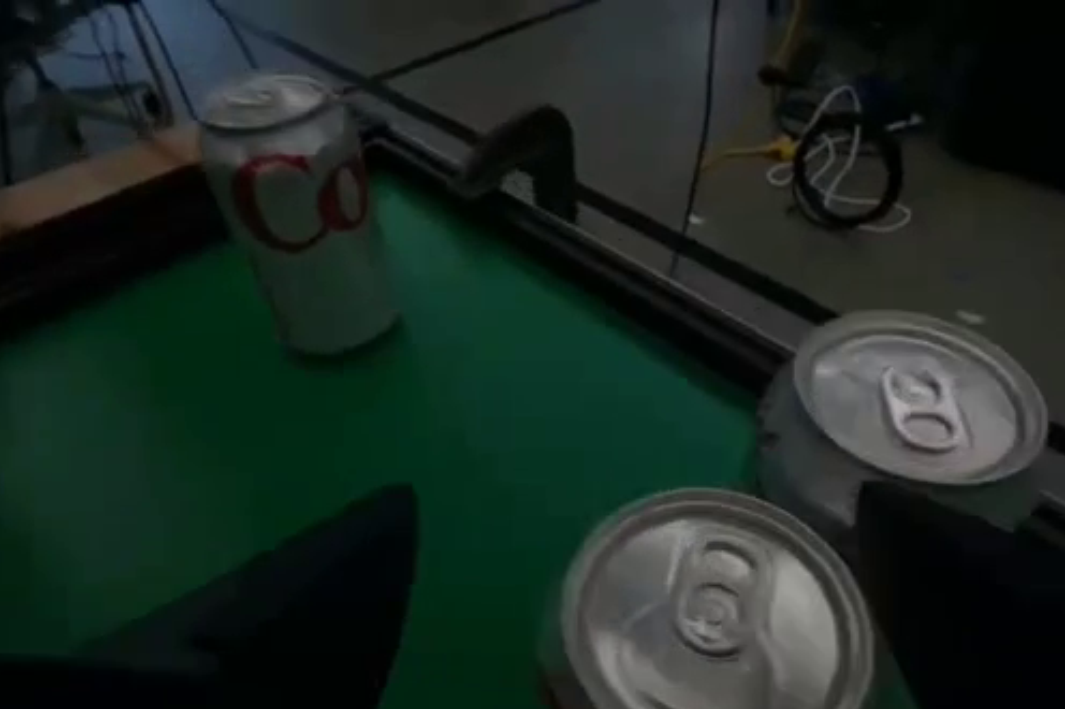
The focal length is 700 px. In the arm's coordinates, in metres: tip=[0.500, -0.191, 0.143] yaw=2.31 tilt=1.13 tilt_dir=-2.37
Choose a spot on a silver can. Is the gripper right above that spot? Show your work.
Silver can: pixel (720, 630)
Spot straight below the gripper: (624, 593)
Offset right in the image: about 0.016 m
Offset up in the image: about -0.008 m
Image right, in the arm's axes = (cos(yaw), sin(yaw)) = (cos(2.31), sin(2.31)) = (-0.674, 0.739)
Image up, in the arm's axes = (-sin(yaw), cos(yaw)) = (-0.739, -0.674)
Move = offset right * image right + offset up * image up = 0.016 * (-0.674, 0.739) + (-0.008) * (-0.739, -0.674) = (-0.005, 0.017) m
Goal = tip + move = (0.500, -0.191) + (-0.005, 0.017) = (0.495, -0.174) m
Length of the move = sqrt((-0.005)^2 + 0.017^2) = 0.018 m
Lined up (within 0.02 m)? 0.018 < 0.02, so yes
